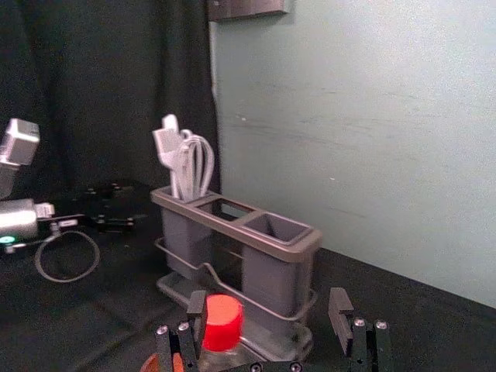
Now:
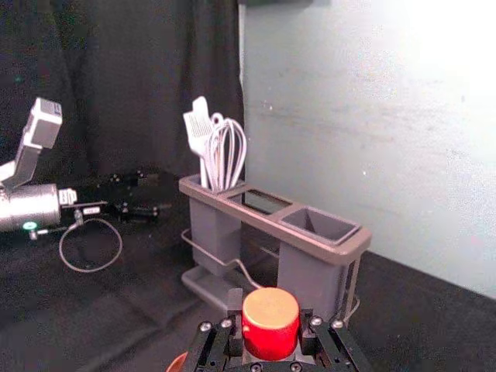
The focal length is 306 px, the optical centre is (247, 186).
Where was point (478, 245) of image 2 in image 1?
[435, 242]
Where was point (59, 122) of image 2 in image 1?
[35, 140]
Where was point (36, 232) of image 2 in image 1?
[14, 246]
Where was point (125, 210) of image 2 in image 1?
[101, 221]
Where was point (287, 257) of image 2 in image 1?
[250, 259]
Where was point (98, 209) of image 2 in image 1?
[74, 221]
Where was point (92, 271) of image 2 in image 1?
[69, 281]
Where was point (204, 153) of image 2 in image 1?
[175, 167]
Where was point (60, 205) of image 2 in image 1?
[37, 219]
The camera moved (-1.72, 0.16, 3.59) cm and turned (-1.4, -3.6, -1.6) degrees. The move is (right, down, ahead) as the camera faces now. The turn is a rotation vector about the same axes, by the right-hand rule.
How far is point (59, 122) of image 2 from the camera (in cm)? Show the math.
In image 1: (35, 140)
Lens distortion: small
Corrected for the turn = (35, 140) rotated by (1.4, 3.6, 1.6) degrees = (63, 129)
Shift in y = 129 - 122 = 7 px, too small to triangulate
Depth by eye: about 33.1 cm
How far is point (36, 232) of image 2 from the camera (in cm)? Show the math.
In image 1: (14, 246)
Lens distortion: small
Corrected for the turn = (14, 246) rotated by (1.4, 3.6, 1.6) degrees = (43, 230)
Shift in x = 43 - 36 = 7 px, too small to triangulate
Depth by eye: about 42.0 cm
